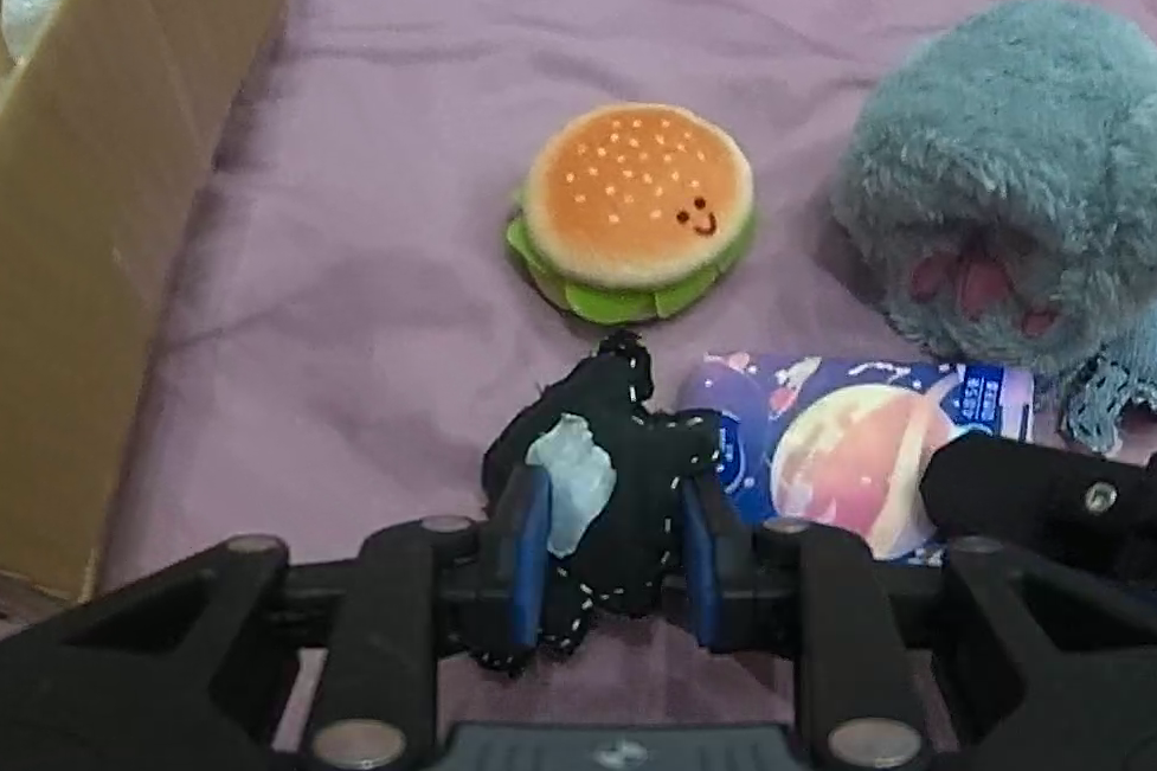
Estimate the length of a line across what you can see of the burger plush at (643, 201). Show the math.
True span ≈ 5.9 cm
Edges: (546, 299), (718, 127)
Span in pixels = √((718 - 546)² + (299 - 127)²) = 243 px
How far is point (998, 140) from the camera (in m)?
0.17
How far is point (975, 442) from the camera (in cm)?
13.7
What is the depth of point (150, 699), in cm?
6.0
